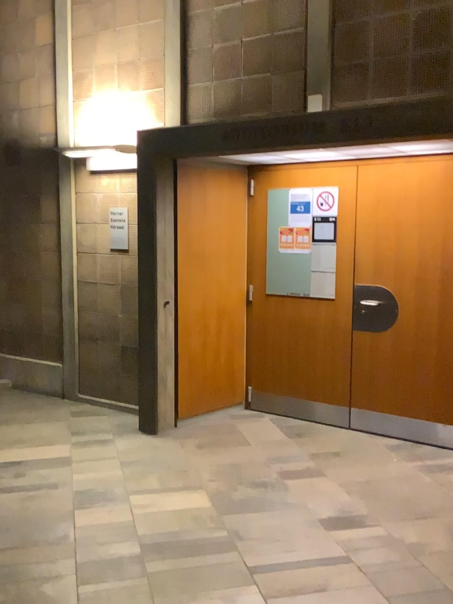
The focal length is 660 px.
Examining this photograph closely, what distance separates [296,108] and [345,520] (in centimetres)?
262

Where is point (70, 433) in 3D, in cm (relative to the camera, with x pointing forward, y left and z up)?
(483, 114, -96)

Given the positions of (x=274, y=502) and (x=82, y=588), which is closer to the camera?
(x=82, y=588)

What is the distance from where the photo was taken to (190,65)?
192 inches

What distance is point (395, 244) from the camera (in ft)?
15.7

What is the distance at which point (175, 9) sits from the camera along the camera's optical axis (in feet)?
16.1

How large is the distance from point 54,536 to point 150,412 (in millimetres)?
1807

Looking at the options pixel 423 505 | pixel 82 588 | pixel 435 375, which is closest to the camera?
pixel 82 588

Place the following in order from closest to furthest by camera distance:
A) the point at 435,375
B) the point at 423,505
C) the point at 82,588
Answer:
the point at 82,588, the point at 423,505, the point at 435,375

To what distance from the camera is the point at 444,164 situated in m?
4.55

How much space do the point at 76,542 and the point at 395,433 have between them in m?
2.58

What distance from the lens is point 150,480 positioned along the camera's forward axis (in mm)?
3952

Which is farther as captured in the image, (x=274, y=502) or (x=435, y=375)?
(x=435, y=375)

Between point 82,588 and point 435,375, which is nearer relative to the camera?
point 82,588

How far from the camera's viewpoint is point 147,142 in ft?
15.8

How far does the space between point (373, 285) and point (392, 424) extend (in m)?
1.05

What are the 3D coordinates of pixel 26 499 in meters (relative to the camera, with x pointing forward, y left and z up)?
(3.67, 1.11, -1.09)

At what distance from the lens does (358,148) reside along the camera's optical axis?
393 cm

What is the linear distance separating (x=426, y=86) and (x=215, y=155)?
4.65ft

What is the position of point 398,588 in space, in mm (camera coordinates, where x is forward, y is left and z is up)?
(2801, -736, -1228)

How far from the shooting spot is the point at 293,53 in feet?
14.3

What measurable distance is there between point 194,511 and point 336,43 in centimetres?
298

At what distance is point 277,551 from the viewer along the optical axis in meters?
3.12
